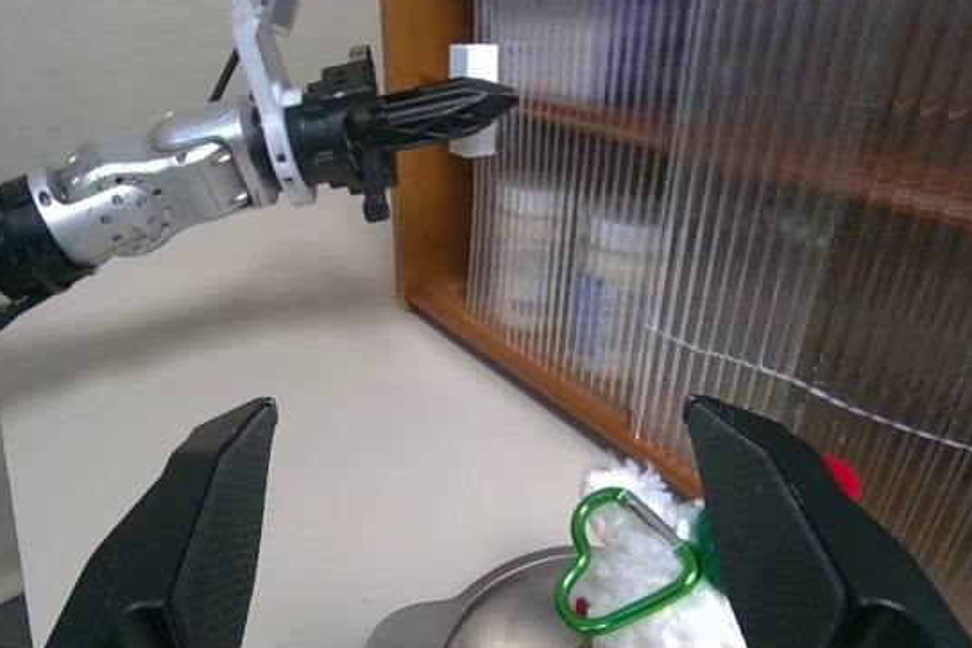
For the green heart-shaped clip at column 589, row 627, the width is 37 mm.
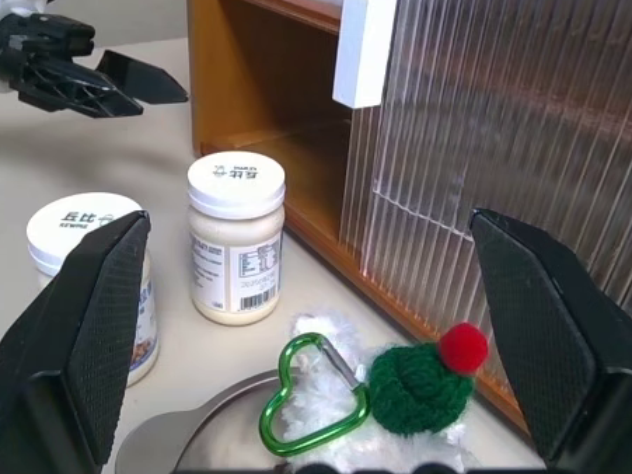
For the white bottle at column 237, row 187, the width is 51 mm.
